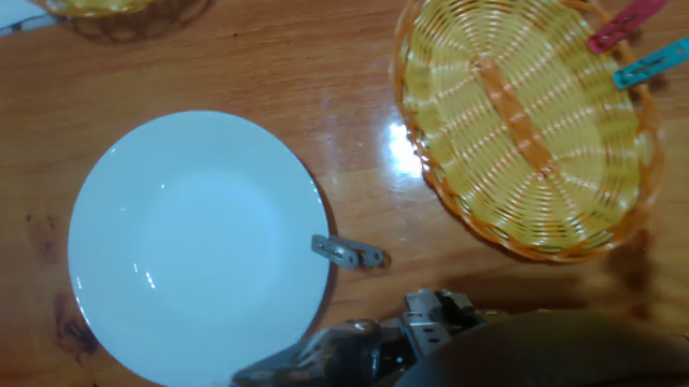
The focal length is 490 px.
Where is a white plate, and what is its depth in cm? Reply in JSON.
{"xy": [199, 274], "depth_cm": 39.1}
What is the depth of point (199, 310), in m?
0.39
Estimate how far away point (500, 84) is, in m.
0.35
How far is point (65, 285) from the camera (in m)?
0.41
